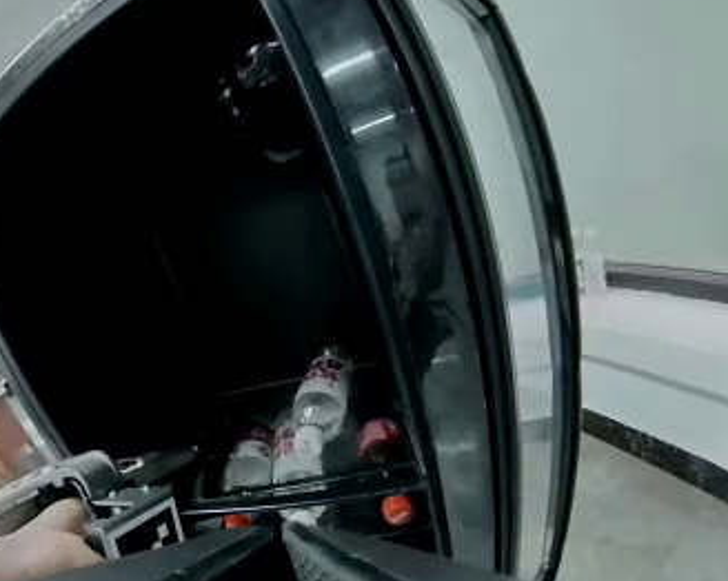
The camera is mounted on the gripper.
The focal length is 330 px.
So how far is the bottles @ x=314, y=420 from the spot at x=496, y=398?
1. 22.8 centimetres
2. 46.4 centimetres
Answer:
1.
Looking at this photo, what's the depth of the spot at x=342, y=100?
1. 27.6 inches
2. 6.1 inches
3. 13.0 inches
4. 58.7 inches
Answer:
2.
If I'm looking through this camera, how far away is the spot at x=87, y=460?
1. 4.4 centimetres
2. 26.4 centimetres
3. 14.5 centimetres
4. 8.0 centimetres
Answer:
3.
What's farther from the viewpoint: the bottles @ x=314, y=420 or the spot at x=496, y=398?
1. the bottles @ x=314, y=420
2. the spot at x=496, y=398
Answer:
1.
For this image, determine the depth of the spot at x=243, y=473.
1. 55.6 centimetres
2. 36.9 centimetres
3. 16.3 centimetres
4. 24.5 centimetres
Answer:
2.
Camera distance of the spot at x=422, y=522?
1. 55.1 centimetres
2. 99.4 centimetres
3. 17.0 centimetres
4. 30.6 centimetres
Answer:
4.
